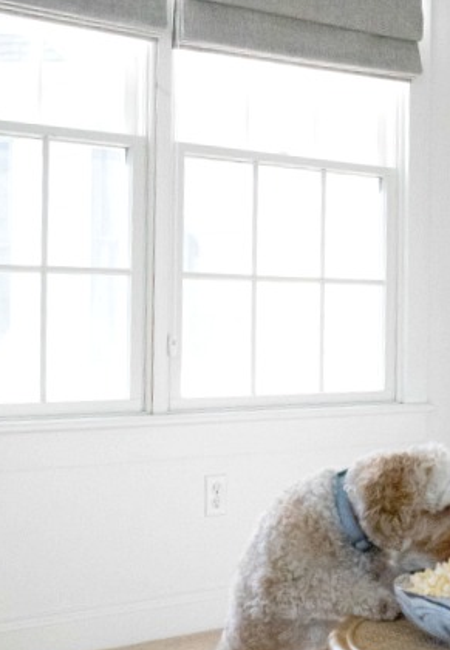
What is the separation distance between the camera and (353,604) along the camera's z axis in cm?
170

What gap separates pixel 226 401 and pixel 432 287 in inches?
36.3

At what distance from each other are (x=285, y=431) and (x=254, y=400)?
0.46 ft

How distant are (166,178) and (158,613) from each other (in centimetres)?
129

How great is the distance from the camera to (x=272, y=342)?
3828mm

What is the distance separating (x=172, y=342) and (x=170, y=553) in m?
0.64

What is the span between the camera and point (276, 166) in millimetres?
3823

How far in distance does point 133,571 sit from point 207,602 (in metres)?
0.28

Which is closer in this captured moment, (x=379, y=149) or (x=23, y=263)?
(x=23, y=263)

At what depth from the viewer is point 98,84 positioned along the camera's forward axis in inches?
138

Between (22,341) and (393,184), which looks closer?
(22,341)

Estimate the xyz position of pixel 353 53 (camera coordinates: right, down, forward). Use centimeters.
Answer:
(41, -87, 385)

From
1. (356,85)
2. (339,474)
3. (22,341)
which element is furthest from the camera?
(356,85)

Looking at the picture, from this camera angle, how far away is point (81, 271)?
3.44 metres

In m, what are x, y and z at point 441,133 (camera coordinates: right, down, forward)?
(0.75, -0.66, 4.15)

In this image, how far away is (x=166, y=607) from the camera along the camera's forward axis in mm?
3535

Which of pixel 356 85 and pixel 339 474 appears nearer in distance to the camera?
pixel 339 474

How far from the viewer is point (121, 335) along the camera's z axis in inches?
138

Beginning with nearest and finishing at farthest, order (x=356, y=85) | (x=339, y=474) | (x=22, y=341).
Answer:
(x=339, y=474) < (x=22, y=341) < (x=356, y=85)

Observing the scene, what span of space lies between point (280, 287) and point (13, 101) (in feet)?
3.38

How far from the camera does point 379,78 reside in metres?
4.02

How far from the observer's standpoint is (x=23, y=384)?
337 centimetres

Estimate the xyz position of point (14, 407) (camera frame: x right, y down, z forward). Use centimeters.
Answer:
(-59, 23, 333)
